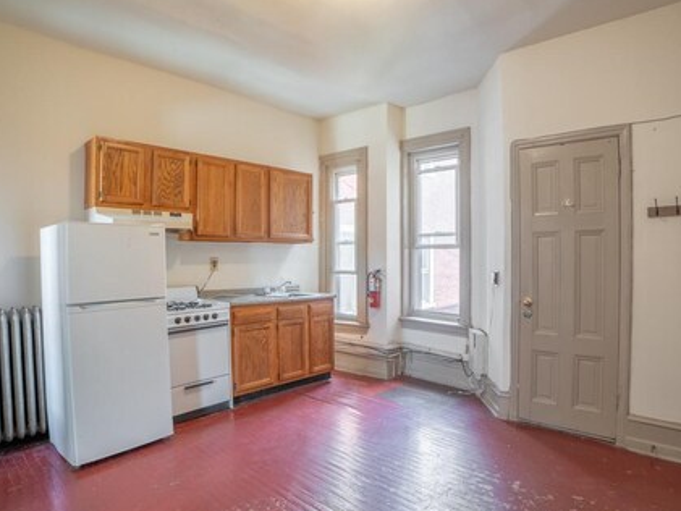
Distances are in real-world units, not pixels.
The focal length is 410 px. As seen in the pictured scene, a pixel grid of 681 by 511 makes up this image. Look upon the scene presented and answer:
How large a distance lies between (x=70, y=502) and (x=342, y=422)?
5.88 feet

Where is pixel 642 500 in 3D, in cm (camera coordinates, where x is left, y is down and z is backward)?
(-168, 136, -210)

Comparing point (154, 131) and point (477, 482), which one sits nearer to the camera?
point (477, 482)

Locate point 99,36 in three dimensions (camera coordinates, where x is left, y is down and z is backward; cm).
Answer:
(183, -169, -337)

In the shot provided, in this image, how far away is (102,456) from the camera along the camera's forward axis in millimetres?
2874

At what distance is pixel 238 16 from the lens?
9.76ft

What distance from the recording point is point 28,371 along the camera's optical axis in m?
3.08

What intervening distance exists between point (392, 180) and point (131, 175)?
2.52m

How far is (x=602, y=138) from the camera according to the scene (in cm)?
278

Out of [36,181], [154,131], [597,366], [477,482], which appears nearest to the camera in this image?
[477,482]

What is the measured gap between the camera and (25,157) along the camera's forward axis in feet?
10.9

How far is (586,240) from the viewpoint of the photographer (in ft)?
9.41

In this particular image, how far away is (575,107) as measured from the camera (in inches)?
114

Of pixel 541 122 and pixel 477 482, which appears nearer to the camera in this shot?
pixel 477 482

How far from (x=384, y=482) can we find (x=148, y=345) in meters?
1.90

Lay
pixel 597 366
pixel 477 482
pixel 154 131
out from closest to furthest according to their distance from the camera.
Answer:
pixel 477 482 → pixel 597 366 → pixel 154 131

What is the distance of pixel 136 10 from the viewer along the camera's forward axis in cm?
297

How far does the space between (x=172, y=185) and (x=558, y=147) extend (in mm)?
3202

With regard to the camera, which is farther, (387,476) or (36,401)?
(36,401)

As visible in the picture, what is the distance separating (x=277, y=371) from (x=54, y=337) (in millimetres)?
1844

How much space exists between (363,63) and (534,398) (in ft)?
10.4

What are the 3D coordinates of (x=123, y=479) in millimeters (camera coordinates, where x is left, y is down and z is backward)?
(1314, 1386, -2648)

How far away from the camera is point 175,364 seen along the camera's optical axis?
135 inches
